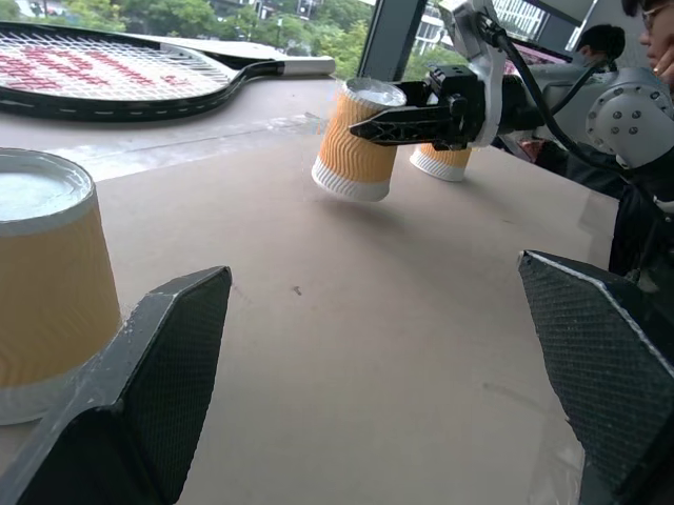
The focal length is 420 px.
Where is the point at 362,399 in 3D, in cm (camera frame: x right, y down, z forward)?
(1.2, 7.2, 20.7)

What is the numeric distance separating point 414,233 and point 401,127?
9.4cm

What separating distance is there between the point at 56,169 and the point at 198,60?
507mm

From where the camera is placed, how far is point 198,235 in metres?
0.275

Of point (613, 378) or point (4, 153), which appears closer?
point (613, 378)

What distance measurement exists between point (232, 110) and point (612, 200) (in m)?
0.559

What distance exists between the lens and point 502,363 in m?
0.259

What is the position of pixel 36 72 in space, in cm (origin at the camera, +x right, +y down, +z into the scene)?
(-29.9, -17.9, 40.6)

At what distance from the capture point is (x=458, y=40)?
0.313 m

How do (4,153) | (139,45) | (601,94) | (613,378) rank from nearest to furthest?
1. (613,378)
2. (4,153)
3. (601,94)
4. (139,45)

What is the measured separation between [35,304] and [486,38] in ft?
1.029

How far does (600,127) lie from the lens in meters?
0.342

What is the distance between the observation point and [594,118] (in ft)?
1.119

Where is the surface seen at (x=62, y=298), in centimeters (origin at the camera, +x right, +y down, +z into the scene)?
(-9.7, 1.6, 14.5)

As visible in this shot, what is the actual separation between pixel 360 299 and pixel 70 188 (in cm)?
17.2

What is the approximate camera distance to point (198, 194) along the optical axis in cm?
32.0

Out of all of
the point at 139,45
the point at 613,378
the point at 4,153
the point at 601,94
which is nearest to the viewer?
the point at 613,378

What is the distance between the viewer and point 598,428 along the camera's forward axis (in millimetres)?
72

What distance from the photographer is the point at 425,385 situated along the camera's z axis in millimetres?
227

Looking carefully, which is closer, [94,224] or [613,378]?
[613,378]

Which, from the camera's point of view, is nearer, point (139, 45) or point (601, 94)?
point (601, 94)

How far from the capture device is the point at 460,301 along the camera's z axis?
30.1cm
